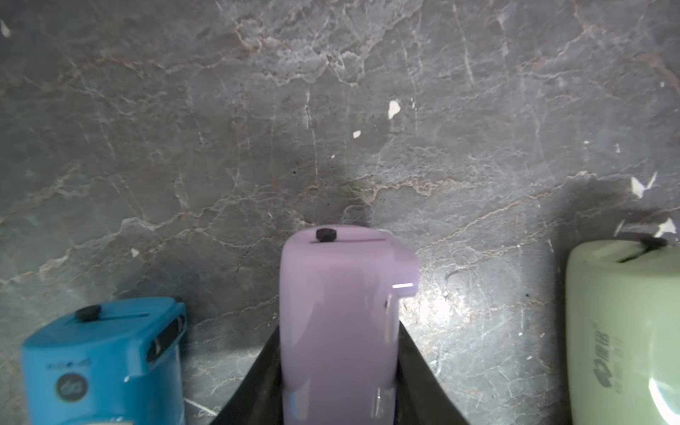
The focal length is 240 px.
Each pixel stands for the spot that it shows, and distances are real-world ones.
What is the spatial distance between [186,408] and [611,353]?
16.3 cm

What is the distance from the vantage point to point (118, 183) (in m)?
0.087

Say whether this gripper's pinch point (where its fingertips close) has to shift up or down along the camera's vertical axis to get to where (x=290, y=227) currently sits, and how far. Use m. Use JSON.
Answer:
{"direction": "up", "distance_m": 0.041}

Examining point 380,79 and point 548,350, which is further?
point 548,350

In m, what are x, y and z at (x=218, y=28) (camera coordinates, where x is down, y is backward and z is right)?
(-0.056, -0.081, -0.042)

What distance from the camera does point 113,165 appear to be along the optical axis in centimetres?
8.6

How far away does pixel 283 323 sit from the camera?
0.065m

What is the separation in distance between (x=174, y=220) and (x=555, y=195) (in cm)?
15.2

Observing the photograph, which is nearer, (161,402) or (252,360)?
(161,402)

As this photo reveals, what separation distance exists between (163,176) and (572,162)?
16.0 centimetres

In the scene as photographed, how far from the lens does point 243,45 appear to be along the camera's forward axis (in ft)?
0.271

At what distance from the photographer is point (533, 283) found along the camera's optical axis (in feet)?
0.337

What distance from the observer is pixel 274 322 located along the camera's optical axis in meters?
0.099

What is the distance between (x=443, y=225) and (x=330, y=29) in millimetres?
81

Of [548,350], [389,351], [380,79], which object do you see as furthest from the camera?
[548,350]

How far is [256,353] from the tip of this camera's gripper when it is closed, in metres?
0.037

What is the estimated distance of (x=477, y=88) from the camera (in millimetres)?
89

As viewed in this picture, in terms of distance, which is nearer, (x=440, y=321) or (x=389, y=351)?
(x=389, y=351)

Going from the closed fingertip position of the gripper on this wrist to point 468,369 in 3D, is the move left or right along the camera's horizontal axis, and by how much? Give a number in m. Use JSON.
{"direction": "right", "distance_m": 0.058}

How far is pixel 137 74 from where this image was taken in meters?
0.082

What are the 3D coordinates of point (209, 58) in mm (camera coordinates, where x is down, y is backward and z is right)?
(-47, -83, -45)

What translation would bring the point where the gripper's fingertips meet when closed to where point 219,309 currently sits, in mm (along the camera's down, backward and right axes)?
(-10, -2, -49)

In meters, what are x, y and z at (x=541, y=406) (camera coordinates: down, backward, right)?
(0.091, -0.113, 0.096)

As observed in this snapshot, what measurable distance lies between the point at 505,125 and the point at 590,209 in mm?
52

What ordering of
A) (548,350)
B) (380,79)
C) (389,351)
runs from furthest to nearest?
1. (548,350)
2. (380,79)
3. (389,351)

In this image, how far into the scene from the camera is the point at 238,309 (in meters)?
0.097

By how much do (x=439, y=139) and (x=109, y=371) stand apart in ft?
0.416
